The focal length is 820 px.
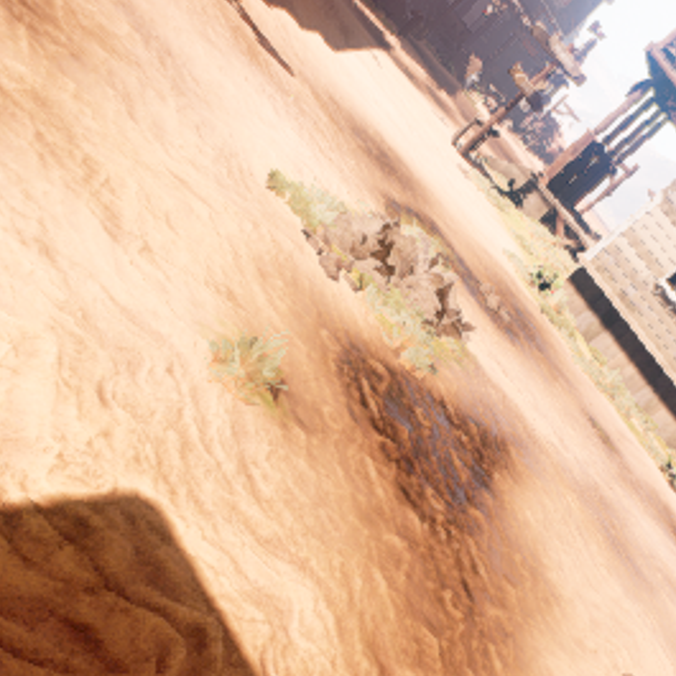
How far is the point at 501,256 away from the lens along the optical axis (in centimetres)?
1522

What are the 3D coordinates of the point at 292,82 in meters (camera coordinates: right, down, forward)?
(-0.50, -3.10, 11.11)

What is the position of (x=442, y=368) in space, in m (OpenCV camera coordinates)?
(1.00, 0.32, 7.63)

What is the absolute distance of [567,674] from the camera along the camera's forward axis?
5.17 m

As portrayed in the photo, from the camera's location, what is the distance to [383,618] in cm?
405

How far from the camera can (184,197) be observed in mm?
5888

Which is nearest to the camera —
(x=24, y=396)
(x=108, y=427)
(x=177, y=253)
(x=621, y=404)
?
(x=24, y=396)

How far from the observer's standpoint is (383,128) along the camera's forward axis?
556 inches

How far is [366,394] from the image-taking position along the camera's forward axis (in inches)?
233

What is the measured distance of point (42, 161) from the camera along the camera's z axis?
477 centimetres

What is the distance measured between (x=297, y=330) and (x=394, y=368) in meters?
1.22

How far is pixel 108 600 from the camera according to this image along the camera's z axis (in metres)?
2.85

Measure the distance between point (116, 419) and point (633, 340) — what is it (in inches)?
572

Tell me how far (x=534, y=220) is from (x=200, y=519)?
1815cm

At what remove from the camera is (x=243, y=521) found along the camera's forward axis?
378 centimetres

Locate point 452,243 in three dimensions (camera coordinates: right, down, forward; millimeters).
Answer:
(1774, -1330, 12491)

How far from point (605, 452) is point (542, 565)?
5.47m

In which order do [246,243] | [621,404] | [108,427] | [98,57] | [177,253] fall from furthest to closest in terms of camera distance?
[621,404], [98,57], [246,243], [177,253], [108,427]

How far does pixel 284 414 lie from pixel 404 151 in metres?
10.2

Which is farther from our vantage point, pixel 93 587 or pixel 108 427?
pixel 108 427

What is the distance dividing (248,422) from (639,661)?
4.19 meters

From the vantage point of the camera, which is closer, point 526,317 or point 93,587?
point 93,587
